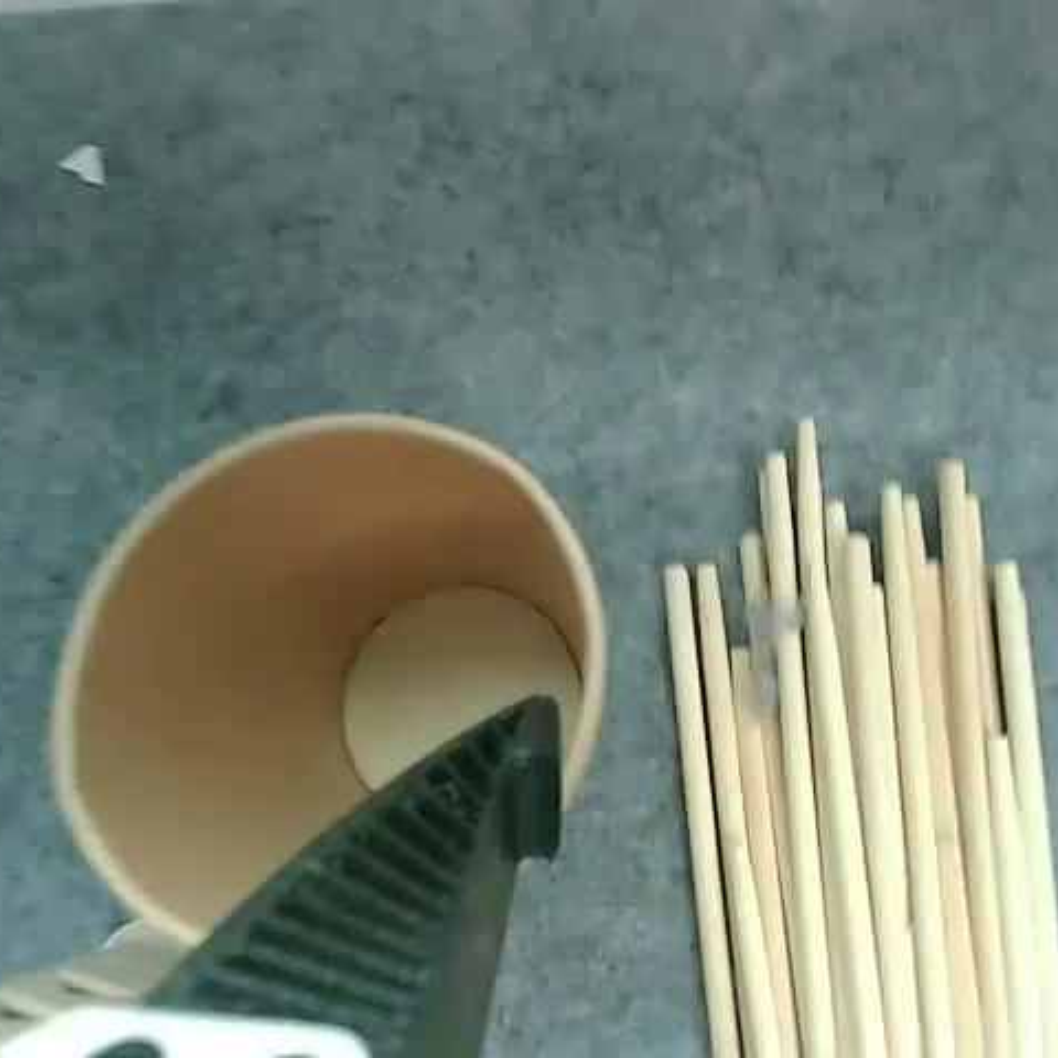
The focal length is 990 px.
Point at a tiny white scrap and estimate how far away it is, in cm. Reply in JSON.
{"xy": [84, 164], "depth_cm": 25.9}
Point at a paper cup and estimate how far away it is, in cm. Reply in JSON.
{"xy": [344, 589], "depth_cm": 19.9}
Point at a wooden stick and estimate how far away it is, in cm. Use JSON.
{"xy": [677, 578], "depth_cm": 22.1}
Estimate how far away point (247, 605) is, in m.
0.173
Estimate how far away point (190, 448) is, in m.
0.240
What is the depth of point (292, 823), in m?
0.175
